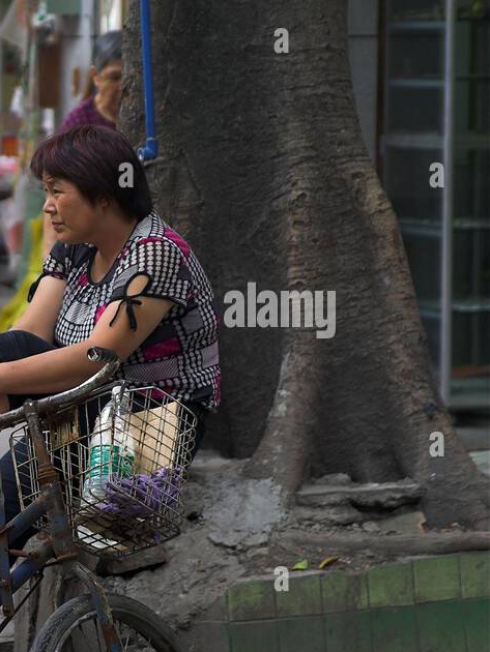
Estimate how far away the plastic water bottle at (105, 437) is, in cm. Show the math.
Edge pixels: (119, 385), (100, 503)
Actual size ≈ 26.8 cm
Size in the image = √((119 - 100)² + (503 - 385)²) = 120 px
Focal length ≈ 3480 px
Depth = focal length · actual size / size in the image = 3480 · 26.8 / 120 = 777.2 cm
